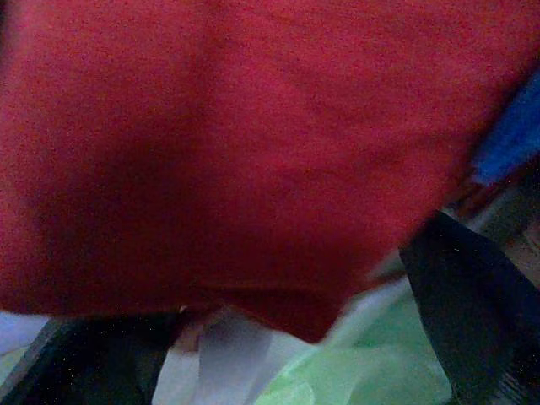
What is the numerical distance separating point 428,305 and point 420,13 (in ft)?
0.197

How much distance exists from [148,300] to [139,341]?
1.1 cm

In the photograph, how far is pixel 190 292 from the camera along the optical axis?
6.8 cm

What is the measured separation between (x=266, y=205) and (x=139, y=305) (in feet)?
0.107

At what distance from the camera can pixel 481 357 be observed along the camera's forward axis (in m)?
0.063

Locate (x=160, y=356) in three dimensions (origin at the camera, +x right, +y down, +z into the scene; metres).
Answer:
(-0.025, 0.036, 0.077)

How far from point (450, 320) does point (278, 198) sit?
4.6cm

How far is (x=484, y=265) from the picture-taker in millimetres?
65

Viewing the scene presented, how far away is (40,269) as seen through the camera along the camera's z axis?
60 millimetres

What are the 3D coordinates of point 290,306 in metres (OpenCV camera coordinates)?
(0.004, 0.023, 0.072)

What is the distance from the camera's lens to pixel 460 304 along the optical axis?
2.70 inches

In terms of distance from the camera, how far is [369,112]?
0.202ft

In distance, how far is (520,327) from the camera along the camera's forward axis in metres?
0.056

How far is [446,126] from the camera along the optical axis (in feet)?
0.218

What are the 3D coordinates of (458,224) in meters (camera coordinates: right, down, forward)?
(0.040, 0.006, 0.073)

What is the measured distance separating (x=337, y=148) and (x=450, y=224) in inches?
1.26

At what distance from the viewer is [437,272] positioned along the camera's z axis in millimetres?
73
